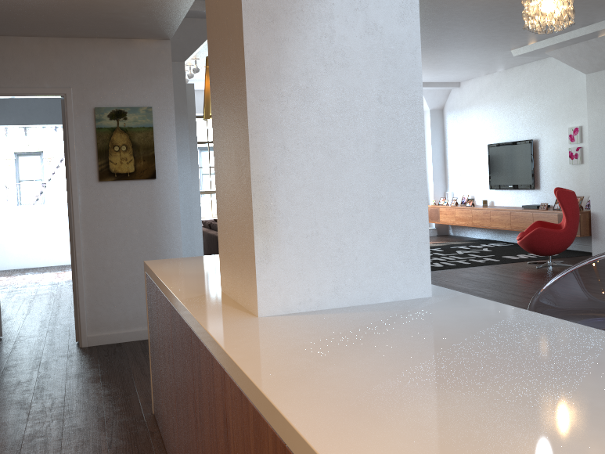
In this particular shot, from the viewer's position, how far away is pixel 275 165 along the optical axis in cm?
215

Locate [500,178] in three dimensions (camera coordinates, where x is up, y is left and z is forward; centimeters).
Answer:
(86, -347, 1197)

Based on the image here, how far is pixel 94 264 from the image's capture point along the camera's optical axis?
5776 mm

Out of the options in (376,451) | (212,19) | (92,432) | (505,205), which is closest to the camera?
(376,451)

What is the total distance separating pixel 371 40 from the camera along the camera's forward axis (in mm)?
2219

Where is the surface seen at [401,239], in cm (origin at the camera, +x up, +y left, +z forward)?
(-4, -33, 229)

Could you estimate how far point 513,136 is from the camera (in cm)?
1165

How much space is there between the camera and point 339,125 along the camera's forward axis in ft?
7.23

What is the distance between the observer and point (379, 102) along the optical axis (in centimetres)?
224

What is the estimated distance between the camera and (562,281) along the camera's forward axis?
2.31m

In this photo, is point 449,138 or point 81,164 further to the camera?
point 449,138

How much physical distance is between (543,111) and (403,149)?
30.7 ft

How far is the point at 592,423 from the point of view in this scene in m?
1.11

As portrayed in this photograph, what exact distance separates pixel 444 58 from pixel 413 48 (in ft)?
27.7

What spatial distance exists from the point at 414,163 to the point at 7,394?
3.43 metres

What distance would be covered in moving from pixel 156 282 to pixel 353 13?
1.72 metres

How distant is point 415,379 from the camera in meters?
1.41

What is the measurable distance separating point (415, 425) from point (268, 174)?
3.72 feet

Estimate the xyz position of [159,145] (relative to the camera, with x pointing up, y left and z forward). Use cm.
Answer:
(68, 120, 588)

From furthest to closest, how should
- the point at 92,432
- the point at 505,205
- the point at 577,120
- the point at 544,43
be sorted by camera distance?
1. the point at 505,205
2. the point at 577,120
3. the point at 544,43
4. the point at 92,432

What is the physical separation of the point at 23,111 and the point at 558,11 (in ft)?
19.4

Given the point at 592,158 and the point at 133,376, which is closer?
the point at 133,376

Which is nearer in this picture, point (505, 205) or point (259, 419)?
point (259, 419)
